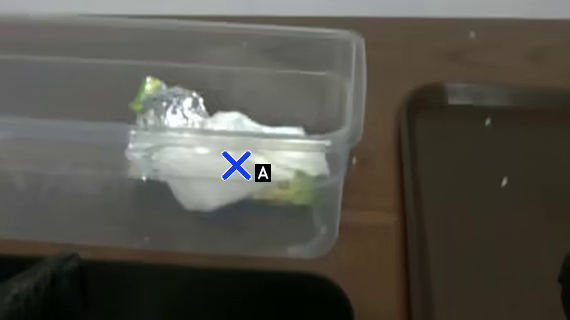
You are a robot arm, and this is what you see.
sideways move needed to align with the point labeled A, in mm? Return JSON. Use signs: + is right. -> {"right_mm": -48}
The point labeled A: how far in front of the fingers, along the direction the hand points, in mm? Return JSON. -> {"value_mm": 150}
